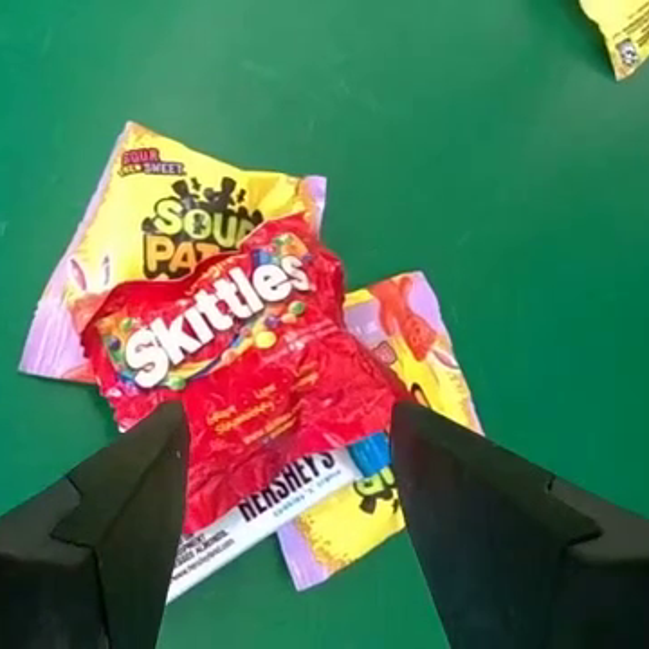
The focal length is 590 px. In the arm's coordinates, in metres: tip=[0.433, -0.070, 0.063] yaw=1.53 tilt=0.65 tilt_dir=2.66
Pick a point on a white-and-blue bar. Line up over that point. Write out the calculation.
White-and-blue bar: at (267, 505)
Where the gripper would land: (229, 441)
Gap right in the image ≈ 0.015 m
Gap up in the image ≈ -0.017 m
Image right, in the arm's axes = (cos(yaw), sin(yaw)) = (cos(1.53), sin(1.53)) = (0.041, 0.999)
Image up, in the arm's axes = (-sin(yaw), cos(yaw)) = (-0.999, 0.041)
Move = gap right * image right + gap up * image up = 0.015 * (0.041, 0.999) + (-0.017) * (-0.999, 0.041) = (0.018, 0.014) m
Target = tip + move = (0.433, -0.070) + (0.018, 0.014) = (0.451, -0.056) m
Length of the move = sqrt(0.018^2 + 0.014^2) = 0.023 m
Lined up already (within 0.02 m)? 0.023 >= 0.02, so no
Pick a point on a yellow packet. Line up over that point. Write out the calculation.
Yellow packet: at (177, 208)
Where the gripper would land: (229, 441)
Gap right in the image ≈ -0.013 m
Gap up in the image ≈ 0.067 m
Image right, in the arm's axes = (cos(yaw), sin(yaw)) = (cos(1.53), sin(1.53)) = (0.041, 0.999)
Image up, in the arm's axes = (-sin(yaw), cos(yaw)) = (-0.999, 0.041)
Move = gap right * image right + gap up * image up = -0.013 * (0.041, 0.999) + 0.067 * (-0.999, 0.041) = (-0.067, -0.010) m
Target = tip + move = (0.433, -0.070) + (-0.067, -0.010) = (0.366, -0.080) m
Length of the move = sqrt((-0.067)^2 + (-0.010)^2) = 0.068 m
Lined up already (within 0.02 m)? 0.068 >= 0.02, so no
